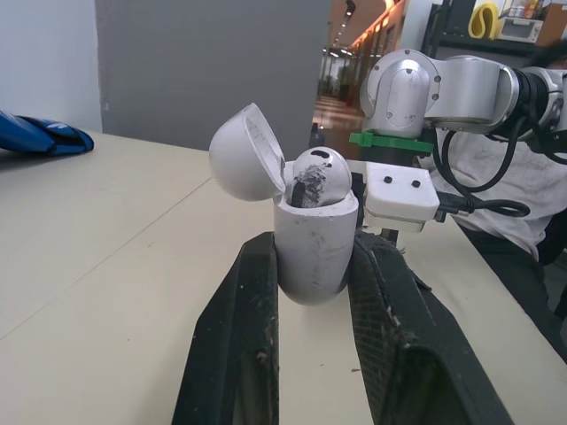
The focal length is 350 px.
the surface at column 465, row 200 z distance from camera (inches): 10.2
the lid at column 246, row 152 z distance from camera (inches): 2.9
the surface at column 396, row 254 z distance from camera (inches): 3.0
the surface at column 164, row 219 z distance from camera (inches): 15.7
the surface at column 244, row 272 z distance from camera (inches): 2.9
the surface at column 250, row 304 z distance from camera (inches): 2.6
